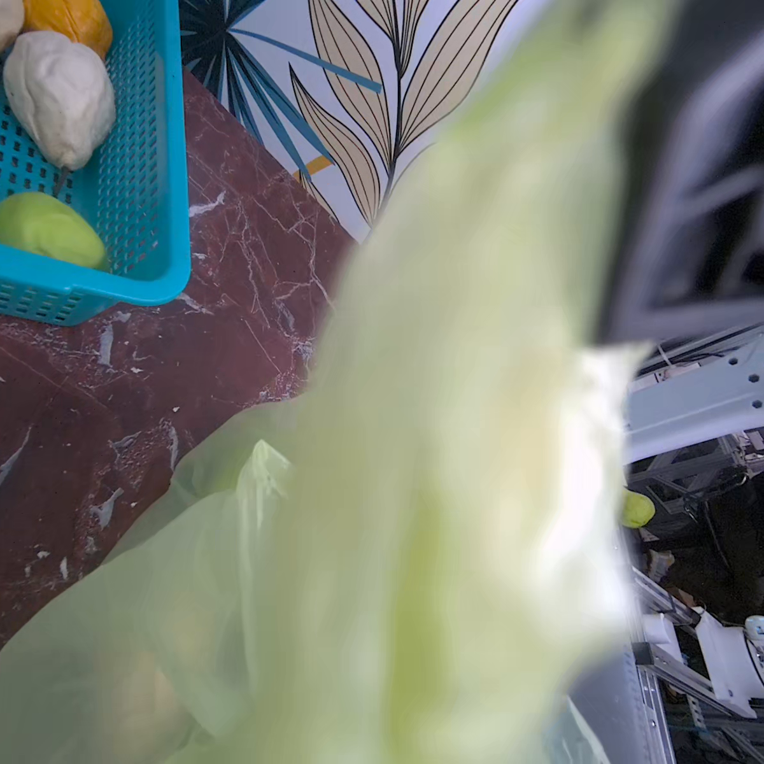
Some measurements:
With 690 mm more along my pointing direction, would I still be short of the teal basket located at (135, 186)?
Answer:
No
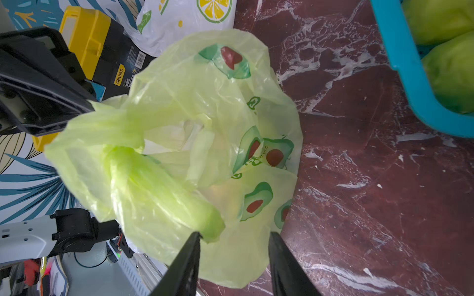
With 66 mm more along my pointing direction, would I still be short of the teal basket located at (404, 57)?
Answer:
Yes
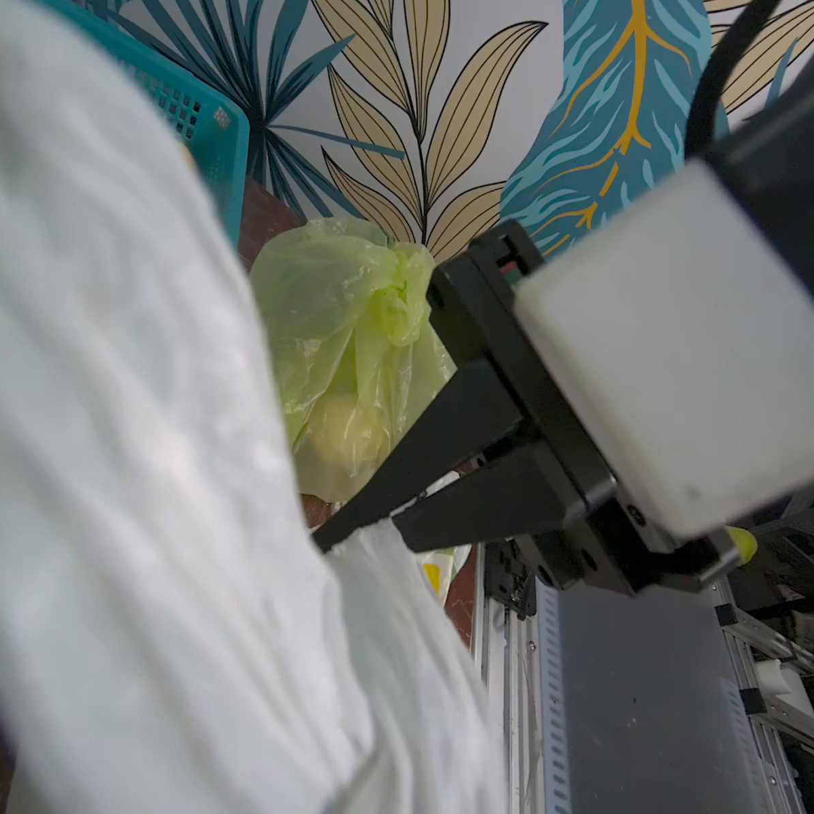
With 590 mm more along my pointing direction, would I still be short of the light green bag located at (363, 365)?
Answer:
No
